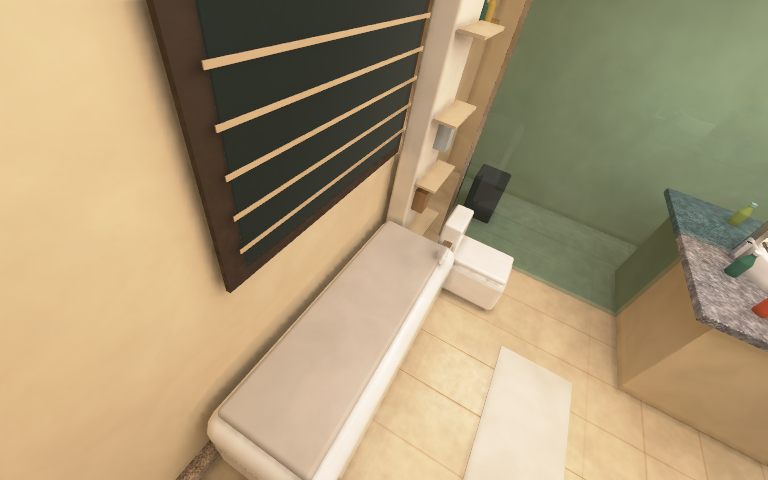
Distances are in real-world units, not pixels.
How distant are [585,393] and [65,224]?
2.721 meters

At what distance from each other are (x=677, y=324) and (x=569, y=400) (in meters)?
0.793

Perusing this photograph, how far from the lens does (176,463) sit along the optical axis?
1.446 meters

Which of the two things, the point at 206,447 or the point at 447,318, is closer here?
the point at 206,447

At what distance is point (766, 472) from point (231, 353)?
3.200m

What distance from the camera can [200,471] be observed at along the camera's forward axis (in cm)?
153.6

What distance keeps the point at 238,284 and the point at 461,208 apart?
5.667ft

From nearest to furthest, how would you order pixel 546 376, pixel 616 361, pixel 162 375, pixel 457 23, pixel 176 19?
pixel 176 19 → pixel 162 375 → pixel 457 23 → pixel 546 376 → pixel 616 361

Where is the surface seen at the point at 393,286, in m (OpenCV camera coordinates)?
(0.057, 0.279, 1.972)

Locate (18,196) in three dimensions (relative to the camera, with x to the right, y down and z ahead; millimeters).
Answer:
(-636, -76, 573)

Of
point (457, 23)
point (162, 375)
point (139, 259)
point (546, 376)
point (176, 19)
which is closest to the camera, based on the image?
point (176, 19)

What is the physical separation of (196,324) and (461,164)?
3418mm

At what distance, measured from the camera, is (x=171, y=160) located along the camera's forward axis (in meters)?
0.797

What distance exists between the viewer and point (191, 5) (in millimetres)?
638

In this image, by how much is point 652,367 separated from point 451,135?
191.2 centimetres

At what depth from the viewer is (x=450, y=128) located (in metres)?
2.072

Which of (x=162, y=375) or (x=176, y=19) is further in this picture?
(x=162, y=375)

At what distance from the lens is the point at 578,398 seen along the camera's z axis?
7.096 ft

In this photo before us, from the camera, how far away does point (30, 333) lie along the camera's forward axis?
2.253 ft

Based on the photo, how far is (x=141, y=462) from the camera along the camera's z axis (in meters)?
1.219

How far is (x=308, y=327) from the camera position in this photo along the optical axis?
66.52 inches

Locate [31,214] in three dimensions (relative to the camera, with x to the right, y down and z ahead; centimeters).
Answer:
(-64.3, -4.6, 60.0)

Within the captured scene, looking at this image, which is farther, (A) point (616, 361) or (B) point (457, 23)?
(A) point (616, 361)
